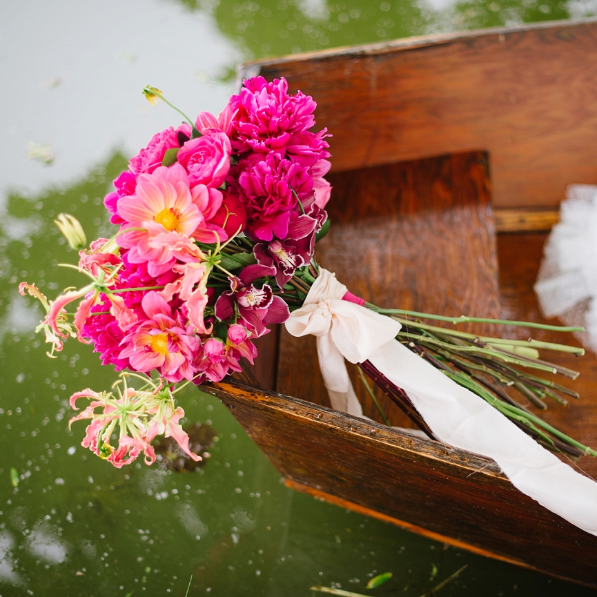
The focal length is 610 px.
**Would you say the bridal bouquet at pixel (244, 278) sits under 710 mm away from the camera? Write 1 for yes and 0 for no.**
1

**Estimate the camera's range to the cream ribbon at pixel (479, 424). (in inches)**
~22.1 in

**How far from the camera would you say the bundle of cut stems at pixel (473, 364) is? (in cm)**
~64.1 cm

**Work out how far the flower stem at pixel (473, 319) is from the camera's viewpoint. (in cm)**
~56.4 cm

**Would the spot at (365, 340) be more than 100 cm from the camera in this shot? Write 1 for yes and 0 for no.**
0

